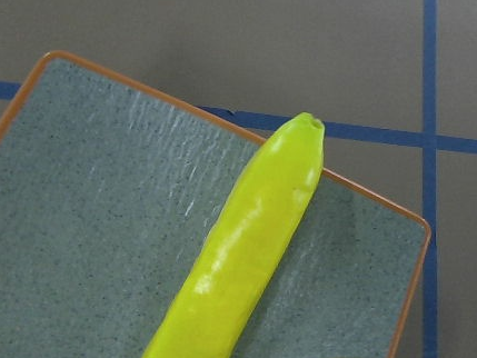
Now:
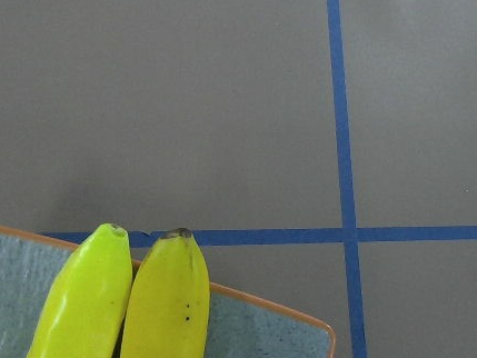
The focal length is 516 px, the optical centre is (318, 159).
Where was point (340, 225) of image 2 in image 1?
[421, 130]
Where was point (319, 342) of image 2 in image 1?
[414, 230]
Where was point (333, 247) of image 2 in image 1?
[412, 150]
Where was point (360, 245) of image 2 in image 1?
[438, 152]
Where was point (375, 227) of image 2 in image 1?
[453, 136]
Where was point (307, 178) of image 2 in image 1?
[391, 79]
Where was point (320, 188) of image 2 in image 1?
[403, 91]
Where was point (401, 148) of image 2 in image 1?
out of view
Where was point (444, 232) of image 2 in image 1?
out of view
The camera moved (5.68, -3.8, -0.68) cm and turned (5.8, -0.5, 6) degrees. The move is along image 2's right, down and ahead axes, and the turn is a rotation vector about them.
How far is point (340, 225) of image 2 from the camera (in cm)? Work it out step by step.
Same point in image 1: (421, 130)
Lens distortion: small
With the camera's turn undone = (421, 130) rotated by (-5.8, 0.5, -6) degrees = (425, 171)
Parallax in x = 425 − 340 = 85 px
Pixels from centre = 425 − 318 = 107 px
Depth = (focal length × move right − pixels from centre × move ahead) ÷ parallax = (516 × 5.68 − 107 × (-0.68)) ÷ 85 = (2930.88 − (-72.76)) ÷ 85 = 3003.64 ÷ 85 = 35.3 cm
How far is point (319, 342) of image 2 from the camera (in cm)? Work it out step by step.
Same point in image 1: (414, 230)
Lens distortion: small
With the camera's turn undone = (414, 230) rotated by (-5.8, 0.5, -6) degrees = (430, 273)
Parallax in x = 430 − 319 = 111 px
Pixels from centre = 430 − 318 = 112 px
Depth = (focal length × move right − pixels from centre × move ahead) ÷ parallax = (516 × 5.68 − 112 × (-0.68)) ÷ 111 = (2930.88 − (-76.16)) ÷ 111 = 3007.04 ÷ 111 = 27.1 cm
